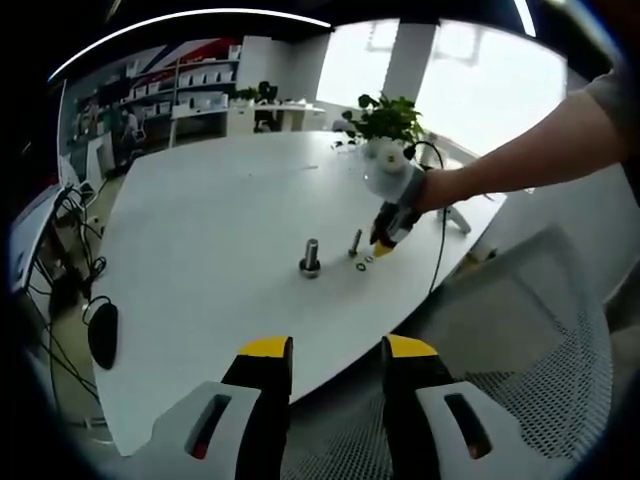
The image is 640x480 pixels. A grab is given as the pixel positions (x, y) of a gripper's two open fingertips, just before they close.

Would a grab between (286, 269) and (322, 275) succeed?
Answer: No

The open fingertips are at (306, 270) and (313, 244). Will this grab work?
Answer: Yes

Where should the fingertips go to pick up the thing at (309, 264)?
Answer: [[293, 253], [326, 262]]

